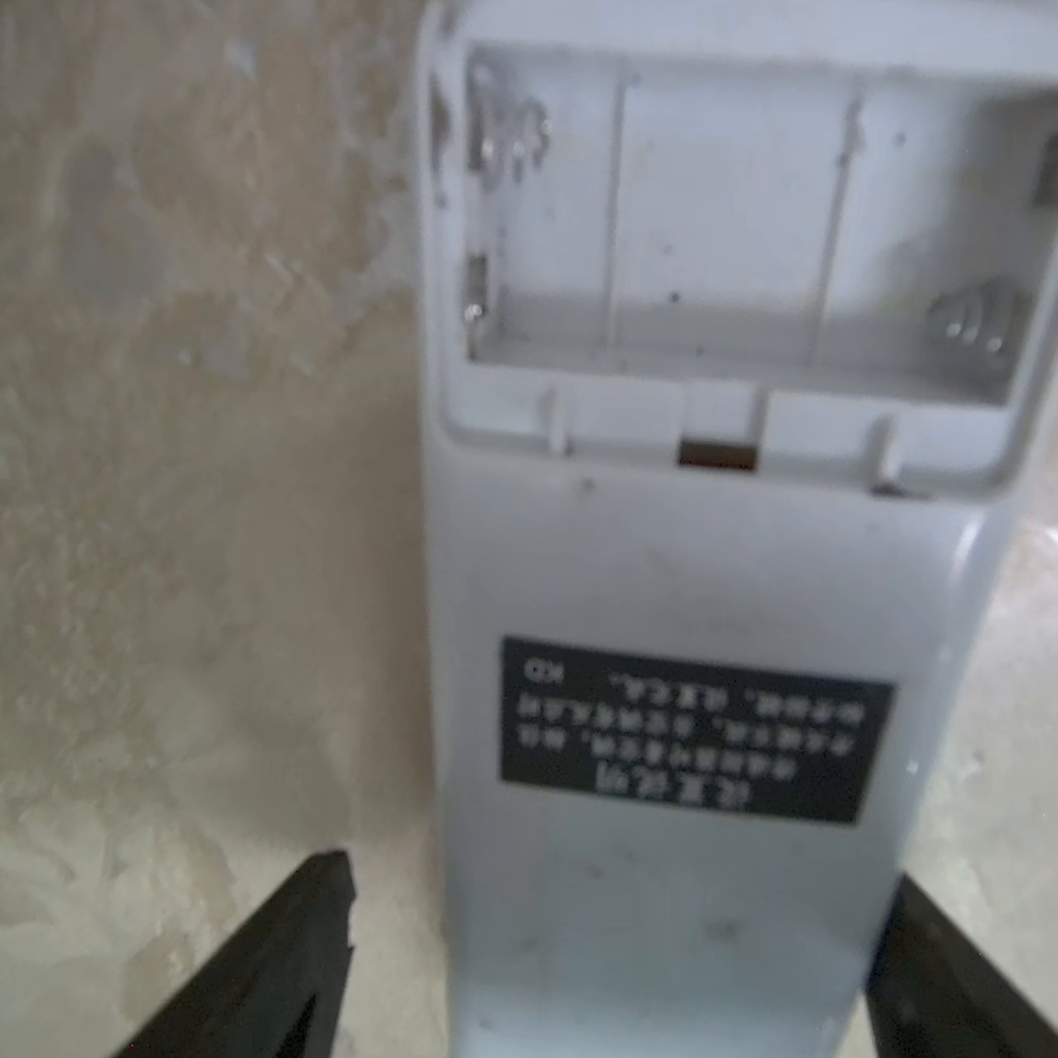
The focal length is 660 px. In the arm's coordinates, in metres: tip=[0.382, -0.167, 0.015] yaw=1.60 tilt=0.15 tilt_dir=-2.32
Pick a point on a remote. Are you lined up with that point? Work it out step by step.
Remote: at (670, 661)
Where the gripper would land: (590, 897)
Error right in the picture ≈ 0.009 m
Error up in the picture ≈ 0.047 m
Picture right, in the arm's axes = (cos(yaw), sin(yaw)) = (cos(1.60), sin(1.60)) = (-0.029, 1.000)
Picture up, in the arm's axes = (-sin(yaw), cos(yaw)) = (-1.000, -0.029)
Move = error right × picture right + error up × picture up = 0.009 × (-0.029, 1.000) + 0.047 × (-1.000, -0.029) = (-0.047, 0.008) m
Target = tip + move = (0.382, -0.167) + (-0.047, 0.008) = (0.335, -0.159) m
Length of the move = √((-0.047)² + 0.008²) = 0.048 m
Lined up (within 0.02 m)? 0.048 ≥ 0.02, so no
